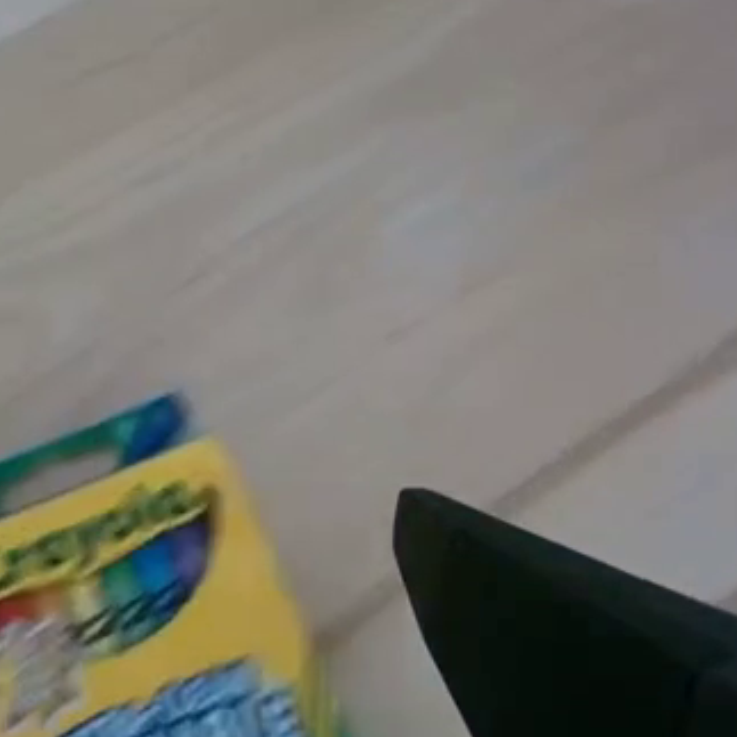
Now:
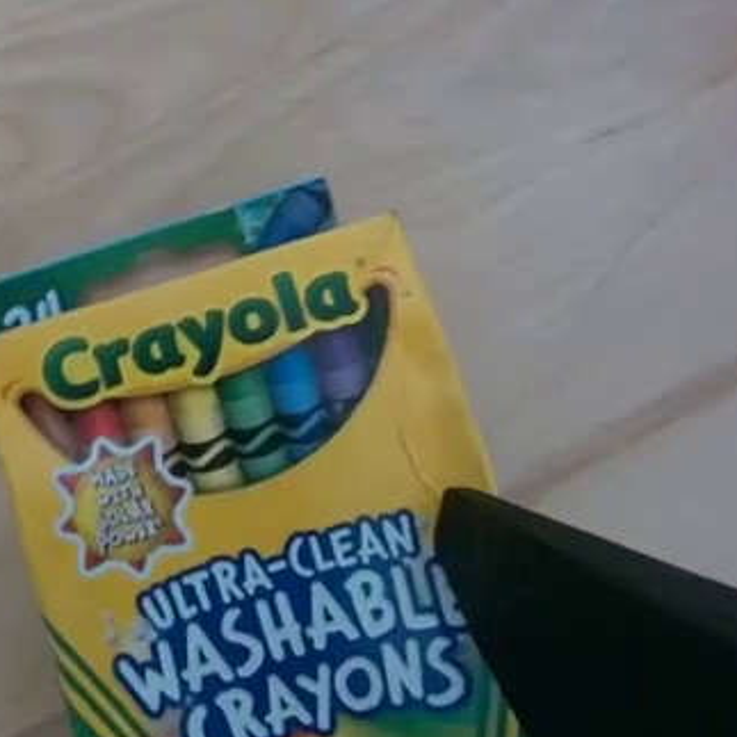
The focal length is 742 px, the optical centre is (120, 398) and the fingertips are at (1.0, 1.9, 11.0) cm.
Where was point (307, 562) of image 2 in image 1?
[171, 708]
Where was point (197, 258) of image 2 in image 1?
[85, 460]
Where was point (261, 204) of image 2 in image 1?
[131, 416]
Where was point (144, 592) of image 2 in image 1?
out of view
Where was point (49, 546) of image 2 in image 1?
out of view
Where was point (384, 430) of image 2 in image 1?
[221, 596]
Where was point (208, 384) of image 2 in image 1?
[90, 574]
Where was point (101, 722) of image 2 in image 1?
out of view
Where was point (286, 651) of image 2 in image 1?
out of view
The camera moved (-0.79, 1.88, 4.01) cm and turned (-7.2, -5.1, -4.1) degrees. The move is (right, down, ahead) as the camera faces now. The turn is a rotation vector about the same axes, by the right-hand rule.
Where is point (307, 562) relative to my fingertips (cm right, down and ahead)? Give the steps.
Match in image 1: (171, 708)
Lens distortion: small
Corrected for the turn = (171, 708) rotated by (7.2, 5.1, 4.1) degrees = (216, 611)
Parallax in x = 216 − 307 = -91 px
Pixels from centre = 216 − 120 = 96 px
Depth = (focal length × move right − pixels from centre × move ahead) ÷ parallax = (742 × (-0.79) − 96 × 4.01) ÷ (-91) = (-586.18 − 384.96) ÷ (-91) = -971.14 ÷ (-91) = 10.7 cm
Right of the camera = (x − centre x) × depth ÷ focal length = (307 − 120) × 10.7 ÷ 742 = 2.7 cm
Down from the camera = (y − centre y) × depth ÷ focal length = (562 − 398) × 10.7 ÷ 742 = 2.4 cm
Offset = (right, down, depth) − fingertips = (2.7, 2.4, 10.7) − (1.0, 1.9, 11.0) = (1.7, 0.5, -0.3) cm
Is that point where the fingertips would close? yes
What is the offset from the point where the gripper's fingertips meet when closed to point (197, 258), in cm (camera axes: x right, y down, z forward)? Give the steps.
Match in image 1: (85, 460)
Lens distortion: small
Corrected for the turn = (85, 460) rotated by (7.2, 5.1, 4.1) degrees = (150, 366)
Parallax in y = 366 − 258 = 108 px
Pixels from centre = 366 − 398 = -32 px
Depth = (focal length × move down − pixels from centre × move ahead) ÷ parallax = (742 × 1.88 − (-32) × 4.01) ÷ 108 = (1394.96 − (-128.32)) ÷ 108 = 1523.28 ÷ 108 = 14.1 cm
Right of the camera = (x − centre x) × depth ÷ focal length = (197 − 120) × 14.1 ÷ 742 = 1.5 cm
Down from the camera = (y − centre y) × depth ÷ focal length = (258 − 398) × 14.1 ÷ 742 = -2.7 cm
Offset = (right, down, depth) − fingertips = (1.5, -2.7, 14.1) − (1.0, 1.9, 11.0) = (0.5, -4.6, 3.1) cm
Is that point where the fingertips would close? no
